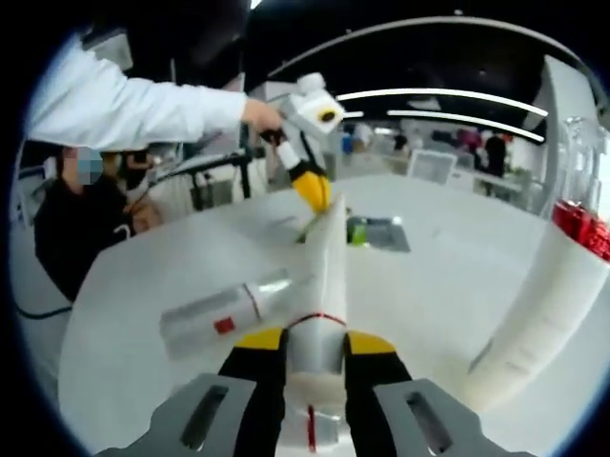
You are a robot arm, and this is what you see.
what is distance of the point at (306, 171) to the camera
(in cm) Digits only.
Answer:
23.4
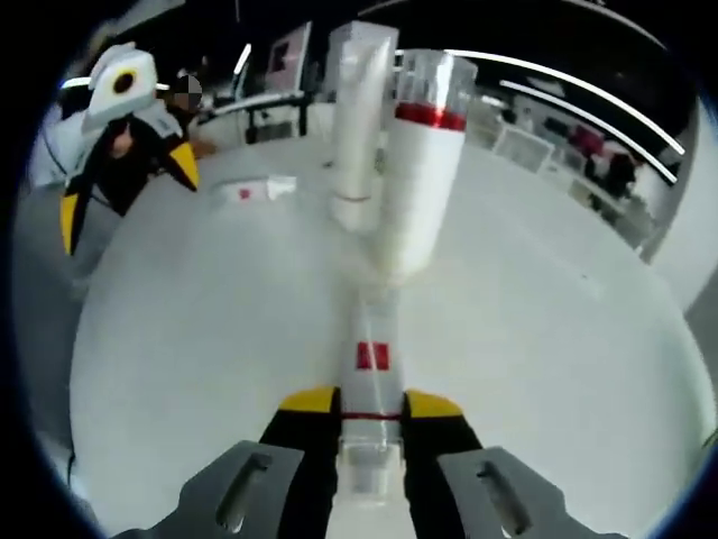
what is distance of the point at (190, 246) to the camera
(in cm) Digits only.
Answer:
19.7
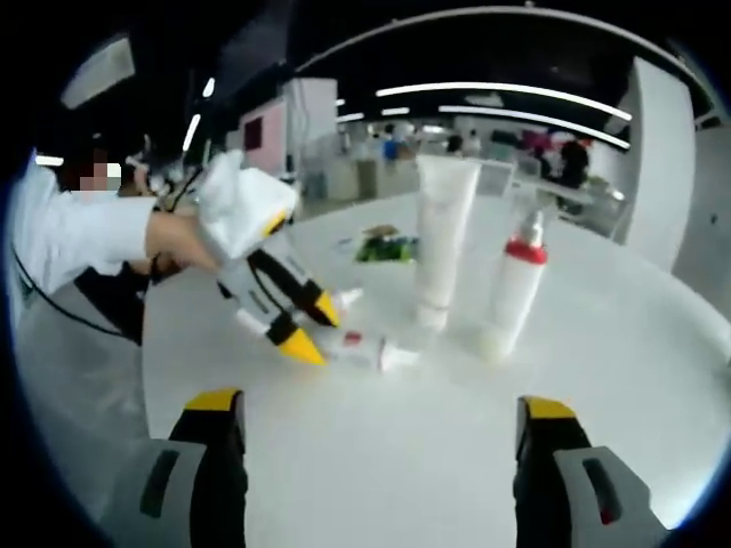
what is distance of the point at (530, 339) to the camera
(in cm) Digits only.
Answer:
25.1
